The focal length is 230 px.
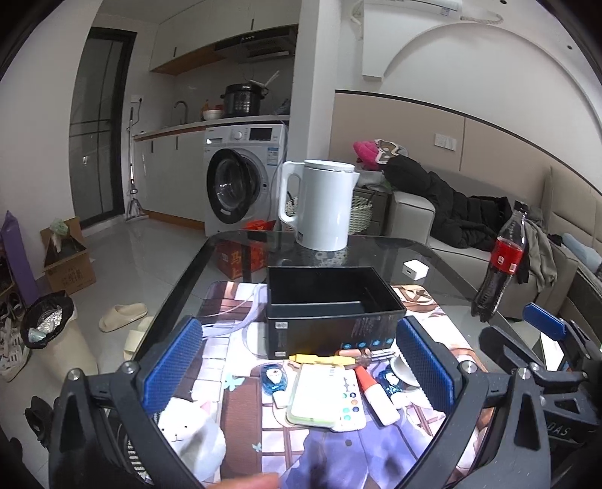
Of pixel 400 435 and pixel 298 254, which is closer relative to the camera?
pixel 400 435

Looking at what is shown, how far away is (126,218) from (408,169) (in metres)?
2.54

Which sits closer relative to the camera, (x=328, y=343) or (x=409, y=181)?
(x=328, y=343)

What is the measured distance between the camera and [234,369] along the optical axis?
0.817ft

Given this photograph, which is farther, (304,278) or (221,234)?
(221,234)

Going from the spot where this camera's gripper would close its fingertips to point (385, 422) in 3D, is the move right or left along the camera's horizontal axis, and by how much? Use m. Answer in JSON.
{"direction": "right", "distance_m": 0.089}

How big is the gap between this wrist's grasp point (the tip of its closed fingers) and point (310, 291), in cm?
24.1

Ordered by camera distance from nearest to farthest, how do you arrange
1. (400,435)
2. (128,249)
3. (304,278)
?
(400,435) < (304,278) < (128,249)

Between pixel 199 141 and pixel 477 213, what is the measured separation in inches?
76.21

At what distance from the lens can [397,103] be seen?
135.9 cm

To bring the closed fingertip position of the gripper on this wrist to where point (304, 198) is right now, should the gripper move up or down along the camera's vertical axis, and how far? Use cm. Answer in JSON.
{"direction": "up", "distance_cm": 16.4}

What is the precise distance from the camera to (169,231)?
177.6 centimetres

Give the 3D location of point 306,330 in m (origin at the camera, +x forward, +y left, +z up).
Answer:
(0.252, -0.007, -0.091)

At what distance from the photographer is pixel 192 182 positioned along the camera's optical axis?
1.67 metres

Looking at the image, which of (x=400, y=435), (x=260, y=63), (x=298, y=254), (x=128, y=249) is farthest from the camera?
(x=260, y=63)

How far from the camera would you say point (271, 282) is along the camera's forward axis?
0.35 meters

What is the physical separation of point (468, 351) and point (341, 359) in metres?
0.23

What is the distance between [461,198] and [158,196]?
246.9cm

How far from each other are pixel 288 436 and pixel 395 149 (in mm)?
1609

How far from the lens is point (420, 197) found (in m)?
1.07

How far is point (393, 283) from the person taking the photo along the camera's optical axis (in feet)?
1.53

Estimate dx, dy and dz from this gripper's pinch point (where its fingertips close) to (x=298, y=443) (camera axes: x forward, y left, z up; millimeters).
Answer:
(38, 1, -155)

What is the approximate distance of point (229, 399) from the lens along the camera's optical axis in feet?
0.68

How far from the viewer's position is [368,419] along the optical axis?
0.635 ft

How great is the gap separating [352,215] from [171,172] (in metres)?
1.60

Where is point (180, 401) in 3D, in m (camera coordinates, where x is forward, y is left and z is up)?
(0.190, 0.133, -0.168)

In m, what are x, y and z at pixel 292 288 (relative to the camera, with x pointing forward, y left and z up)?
(0.362, 0.011, -0.061)
